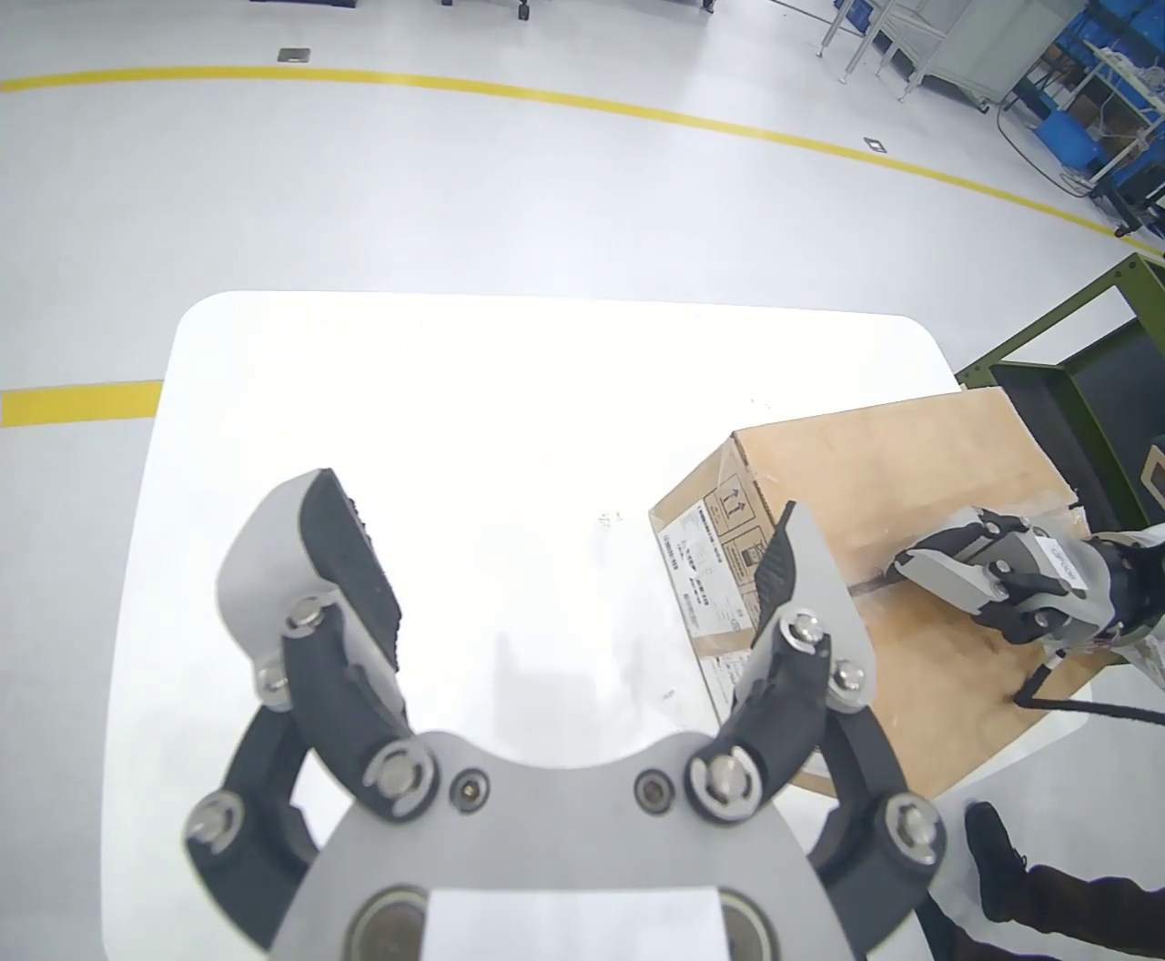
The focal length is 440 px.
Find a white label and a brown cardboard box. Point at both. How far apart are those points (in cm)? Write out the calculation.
White label: at (710, 599), depth ≈ 35.3 cm
Brown cardboard box: at (879, 479), depth ≈ 30.0 cm
Difference in the image plane ≈ 14.2 cm
Depth difference = 35.3 - 30.0 = 5.3 cm
Distance = √(difference in the image plane² + depth difference²) = √(14.2² + 5.3²) = 15.2 cm
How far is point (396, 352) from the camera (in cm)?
44.9
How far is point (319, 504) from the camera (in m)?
0.10
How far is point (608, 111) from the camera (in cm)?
181.1
